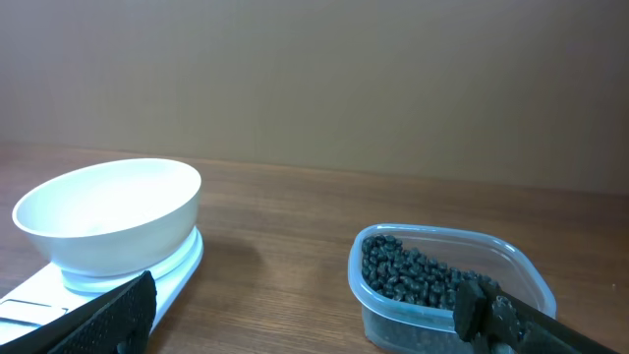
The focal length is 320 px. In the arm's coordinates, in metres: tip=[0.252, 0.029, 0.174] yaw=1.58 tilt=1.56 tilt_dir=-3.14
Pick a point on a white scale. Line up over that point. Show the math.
White scale: pixel (55, 290)
Where the gripper would land: below the picture
Offset right in the picture ~ -0.245 m
Offset up in the picture ~ 0.158 m
Picture right, in the arm's axes = (cos(yaw), sin(yaw)) = (cos(1.58), sin(1.58)) = (-0.009, 1.000)
Picture up, in the arm's axes = (-sin(yaw), cos(yaw)) = (-1.000, -0.009)
Move = offset right * picture right + offset up * picture up = -0.245 * (-0.009, 1.000) + 0.158 * (-1.000, -0.009) = (-0.156, -0.246) m
Target = tip + move = (0.252, 0.029) + (-0.156, -0.246) = (0.096, -0.217) m
Distance to move = sqrt((-0.156)**2 + (-0.246)**2) = 0.291 m
Lined up already (within 0.02 m)? 0.291 >= 0.02, so no
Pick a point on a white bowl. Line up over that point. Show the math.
White bowl: pixel (105, 219)
Where the gripper would land: below the picture
Offset right in the picture ~ -0.244 m
Offset up in the picture ~ 0.249 m
Picture right, in the arm's axes = (cos(yaw), sin(yaw)) = (cos(1.58), sin(1.58)) = (-0.009, 1.000)
Picture up, in the arm's axes = (-sin(yaw), cos(yaw)) = (-1.000, -0.009)
Move = offset right * picture right + offset up * picture up = -0.244 * (-0.009, 1.000) + 0.249 * (-1.000, -0.009) = (-0.247, -0.246) m
Target = tip + move = (0.252, 0.029) + (-0.247, -0.246) = (0.005, -0.217) m
Distance to move = sqrt((-0.247)**2 + (-0.246)**2) = 0.349 m
Lined up already (within 0.02 m)? 0.349 >= 0.02, so no
